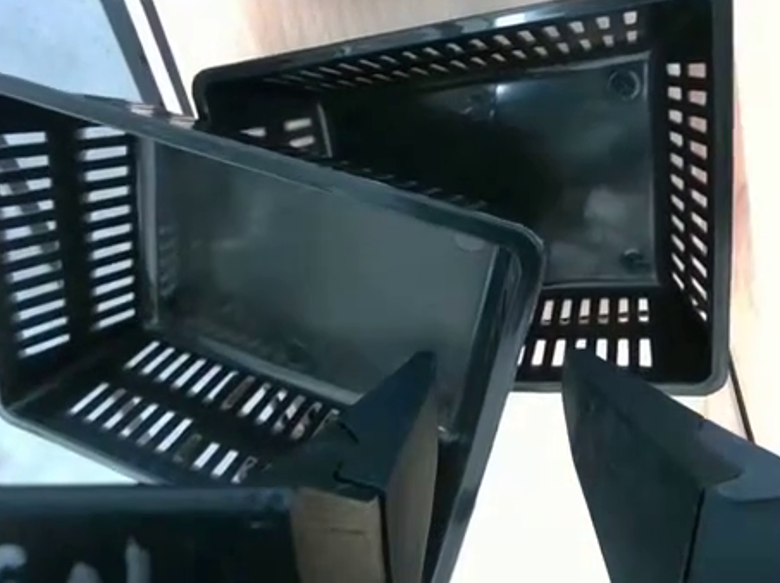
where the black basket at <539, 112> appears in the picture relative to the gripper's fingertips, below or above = above
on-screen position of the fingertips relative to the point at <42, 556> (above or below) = above
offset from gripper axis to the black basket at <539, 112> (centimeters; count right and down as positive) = (2.8, -4.1)
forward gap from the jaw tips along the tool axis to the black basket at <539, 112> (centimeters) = 15.0
